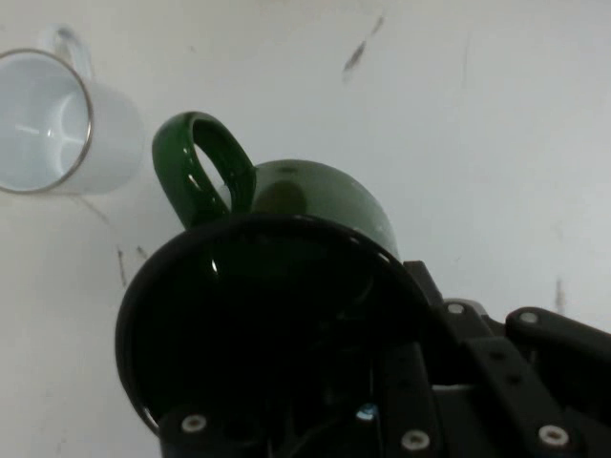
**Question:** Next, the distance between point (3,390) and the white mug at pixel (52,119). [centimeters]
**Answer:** 20.6 centimeters

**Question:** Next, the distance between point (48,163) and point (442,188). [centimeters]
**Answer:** 26.8 centimeters

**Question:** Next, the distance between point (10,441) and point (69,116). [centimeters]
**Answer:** 24.5 centimeters

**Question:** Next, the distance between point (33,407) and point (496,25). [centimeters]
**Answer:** 42.0 centimeters

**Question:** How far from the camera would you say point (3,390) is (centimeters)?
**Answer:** 43.4 centimeters

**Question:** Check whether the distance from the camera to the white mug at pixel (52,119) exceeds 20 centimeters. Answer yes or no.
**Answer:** Yes

